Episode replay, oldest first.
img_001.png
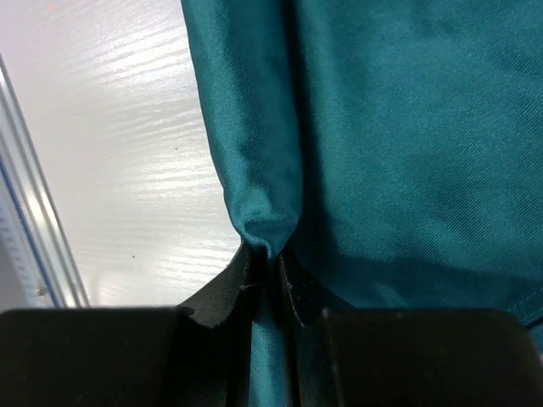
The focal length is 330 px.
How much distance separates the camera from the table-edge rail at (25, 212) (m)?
The table-edge rail at (25, 212) sits about 0.291 meters away.
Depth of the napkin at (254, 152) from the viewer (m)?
The napkin at (254, 152) sits about 0.121 meters away.
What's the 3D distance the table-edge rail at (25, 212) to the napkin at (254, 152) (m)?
My estimate is 0.273 meters.
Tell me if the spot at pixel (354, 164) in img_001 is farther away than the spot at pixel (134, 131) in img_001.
Nope.
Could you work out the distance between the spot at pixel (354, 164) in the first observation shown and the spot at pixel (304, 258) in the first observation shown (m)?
0.048 meters
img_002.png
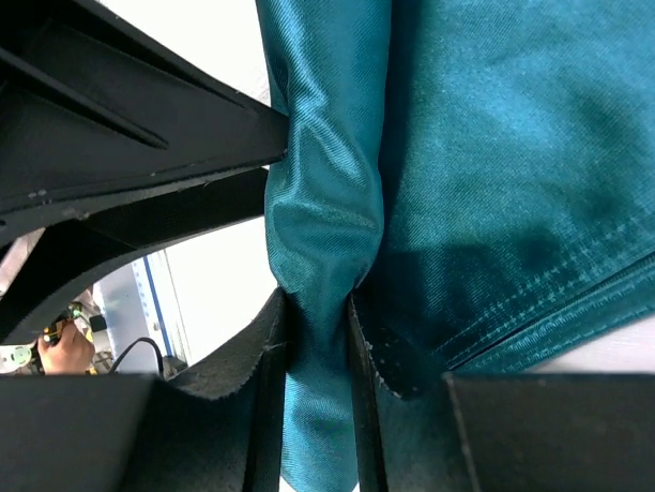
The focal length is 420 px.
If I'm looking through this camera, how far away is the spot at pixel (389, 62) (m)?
About 0.120 meters from the camera.
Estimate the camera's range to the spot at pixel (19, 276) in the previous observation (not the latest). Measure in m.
The camera is 0.349 meters from the spot at pixel (19, 276) in the previous observation (not the latest).
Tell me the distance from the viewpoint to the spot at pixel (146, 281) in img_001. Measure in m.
It's about 0.228 meters away.
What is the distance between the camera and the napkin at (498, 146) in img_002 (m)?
0.098 meters or so.
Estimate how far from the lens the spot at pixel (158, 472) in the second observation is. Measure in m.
That's 0.039 meters.
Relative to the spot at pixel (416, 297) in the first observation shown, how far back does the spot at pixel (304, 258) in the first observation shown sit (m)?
Roughly 0.020 meters.
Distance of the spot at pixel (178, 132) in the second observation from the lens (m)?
0.111 meters.
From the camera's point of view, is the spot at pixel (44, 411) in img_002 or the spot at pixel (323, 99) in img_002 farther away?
the spot at pixel (323, 99) in img_002
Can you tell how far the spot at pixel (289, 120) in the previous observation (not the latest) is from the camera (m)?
0.125 meters from the camera.
